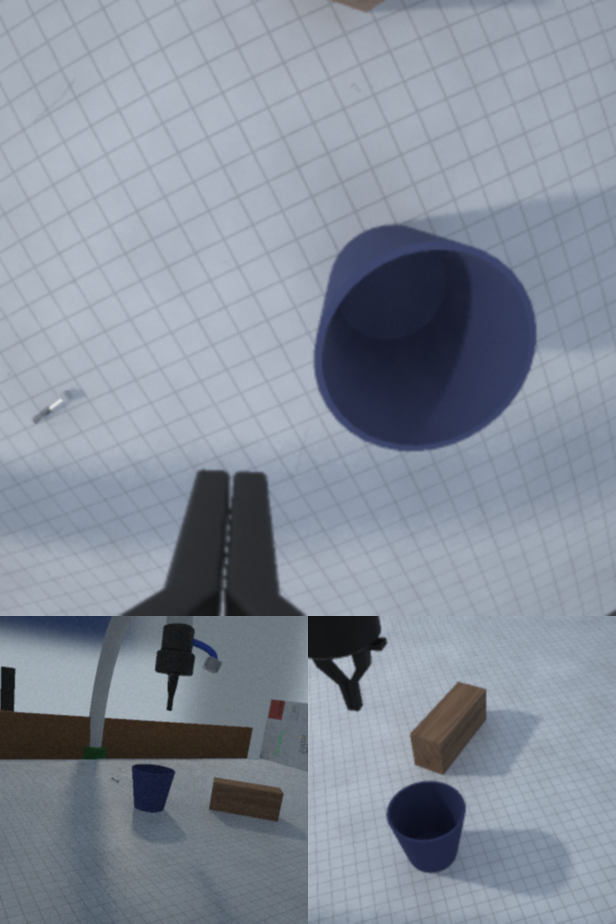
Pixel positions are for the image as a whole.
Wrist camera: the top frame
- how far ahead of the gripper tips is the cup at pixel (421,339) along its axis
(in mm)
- 178 millimeters
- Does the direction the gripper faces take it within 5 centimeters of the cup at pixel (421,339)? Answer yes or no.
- No
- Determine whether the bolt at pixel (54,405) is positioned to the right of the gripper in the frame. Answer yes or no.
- No
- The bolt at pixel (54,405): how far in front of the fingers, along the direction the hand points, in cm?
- 18.3 centimeters
